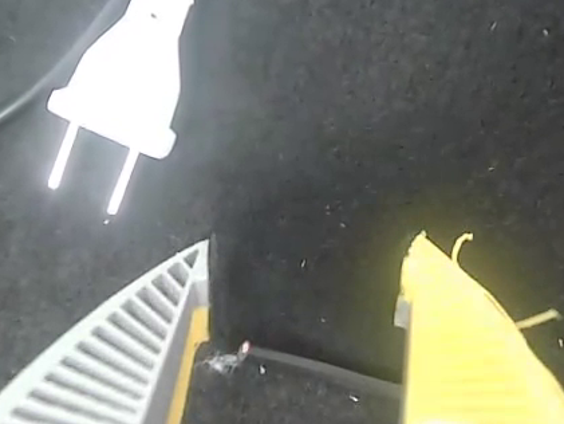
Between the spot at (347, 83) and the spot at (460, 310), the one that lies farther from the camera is the spot at (347, 83).
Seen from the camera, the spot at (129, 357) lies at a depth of 9 centimeters.
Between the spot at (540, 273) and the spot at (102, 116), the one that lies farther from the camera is the spot at (540, 273).
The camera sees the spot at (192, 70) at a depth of 13 centimeters.
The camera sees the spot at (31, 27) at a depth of 12 centimeters.
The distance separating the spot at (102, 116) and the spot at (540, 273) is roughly 10 centimeters.
